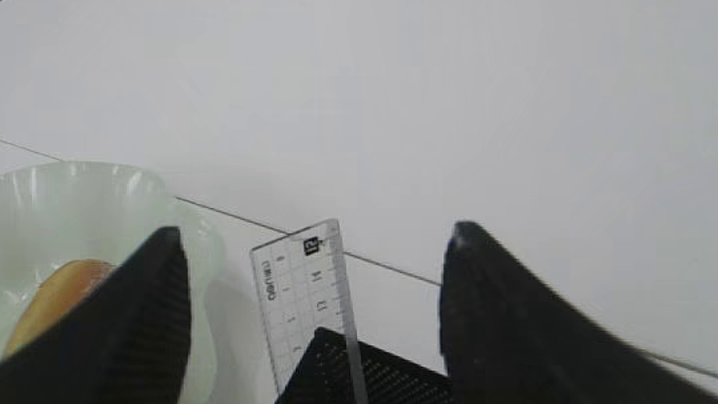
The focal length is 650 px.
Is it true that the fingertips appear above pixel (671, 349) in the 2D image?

yes

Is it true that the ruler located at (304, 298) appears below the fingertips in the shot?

yes

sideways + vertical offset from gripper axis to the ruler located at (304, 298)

left: 0.001 m and down: 0.065 m

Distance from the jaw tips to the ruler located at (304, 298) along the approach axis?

0.061 m

